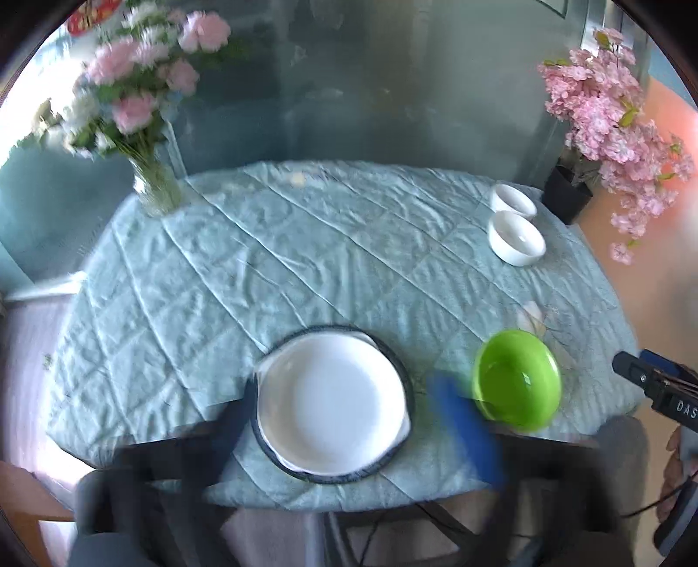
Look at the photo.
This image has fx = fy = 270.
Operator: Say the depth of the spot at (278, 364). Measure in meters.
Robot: 0.267 meters.
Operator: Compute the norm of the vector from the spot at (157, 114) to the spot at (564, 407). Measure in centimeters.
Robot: 76.2 centimeters.
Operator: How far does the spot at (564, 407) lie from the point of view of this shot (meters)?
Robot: 0.263 meters.
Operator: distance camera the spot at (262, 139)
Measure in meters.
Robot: 0.558 meters.
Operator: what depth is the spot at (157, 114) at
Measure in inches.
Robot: 10.6 inches.
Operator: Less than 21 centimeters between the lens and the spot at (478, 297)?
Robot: No.
